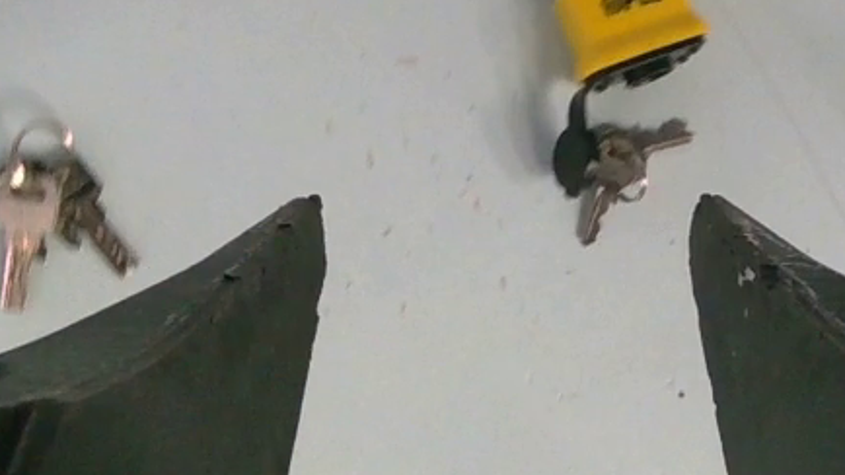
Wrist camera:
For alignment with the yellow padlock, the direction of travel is right.
